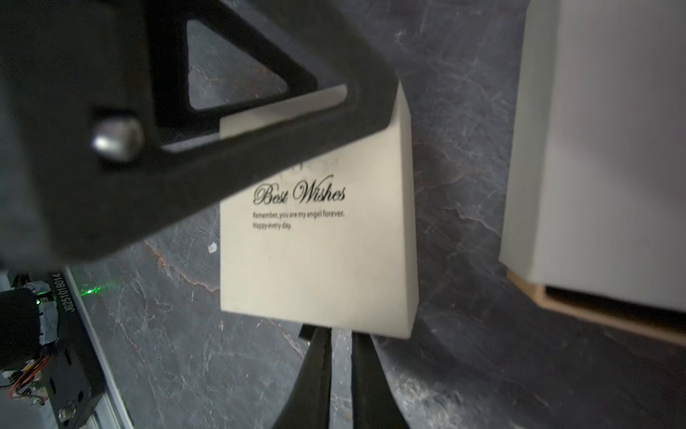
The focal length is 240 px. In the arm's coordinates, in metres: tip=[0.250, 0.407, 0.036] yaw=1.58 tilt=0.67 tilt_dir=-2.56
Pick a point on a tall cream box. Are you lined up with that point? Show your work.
Tall cream box: pixel (318, 247)
Where the gripper would land if lowered straight down: (358, 324)
Gap right in the image ≈ 0.000 m
Gap up in the image ≈ 0.037 m
Image right, in the arm's axes = (cos(yaw), sin(yaw)) = (cos(1.58), sin(1.58)) = (-0.009, 1.000)
Image up, in the arm's axes = (-sin(yaw), cos(yaw)) = (-1.000, -0.009)
Move = gap right × image right + gap up × image up = 0.000 × (-0.009, 1.000) + 0.037 × (-1.000, -0.009) = (-0.037, 0.000) m
Goal = tip + move = (0.250, 0.407) + (-0.037, 0.000) = (0.213, 0.407) m
Distance to move = √((-0.037)² + 0.000²) = 0.037 m
Lined up (within 0.02 m)? 0.037 ≥ 0.02, so no
